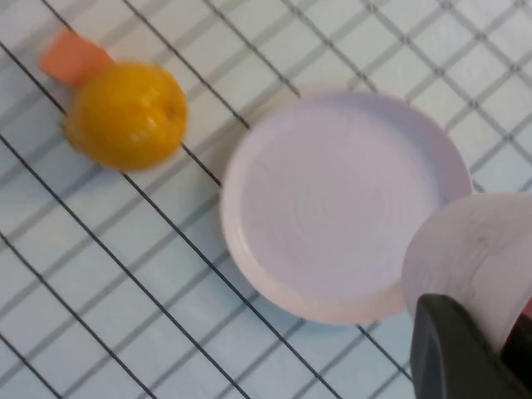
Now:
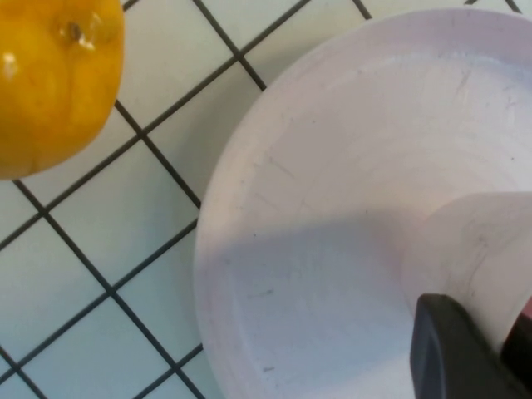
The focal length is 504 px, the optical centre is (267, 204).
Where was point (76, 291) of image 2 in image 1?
[163, 235]
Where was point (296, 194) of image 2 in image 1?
[269, 180]
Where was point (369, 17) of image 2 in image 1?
[300, 97]
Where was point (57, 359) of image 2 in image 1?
[155, 271]
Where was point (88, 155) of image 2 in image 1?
[167, 168]
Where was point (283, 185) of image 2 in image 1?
[263, 176]
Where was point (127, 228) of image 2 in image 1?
[187, 202]
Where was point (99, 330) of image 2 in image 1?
[175, 255]
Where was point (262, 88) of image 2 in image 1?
[249, 130]
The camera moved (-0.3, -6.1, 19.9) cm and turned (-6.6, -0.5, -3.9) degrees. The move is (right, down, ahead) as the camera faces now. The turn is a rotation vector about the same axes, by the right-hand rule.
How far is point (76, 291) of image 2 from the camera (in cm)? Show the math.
In image 1: (163, 235)
Lens distortion: small
With the camera's turn undone = (163, 235) rotated by (6.6, 0.5, 3.9) degrees = (168, 170)
Parallax in y = 170 - 291 = -121 px
Pixels from centre = 170 - 204 = -34 px
Depth = (focal length × move down - pixels from centre × move ahead) / parallax = (504 × (-6.1) - (-34) × 19.9) / (-121) = (-3074.4 - (-676.6)) / (-121) = -2397.8 / (-121) = 19.8 cm
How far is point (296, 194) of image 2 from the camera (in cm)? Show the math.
In image 1: (269, 180)
Lens distortion: small
With the camera's turn undone = (269, 180) rotated by (6.6, 0.5, 3.9) degrees = (277, 122)
Parallax in y = 122 - 194 = -72 px
Pixels from centre = 122 - 204 = -82 px
Depth = (focal length × move down - pixels from centre × move ahead) / parallax = (504 × (-6.1) - (-82) × 19.9) / (-72) = (-3074.4 - (-1631.8)) / (-72) = -1442.6 / (-72) = 20.0 cm
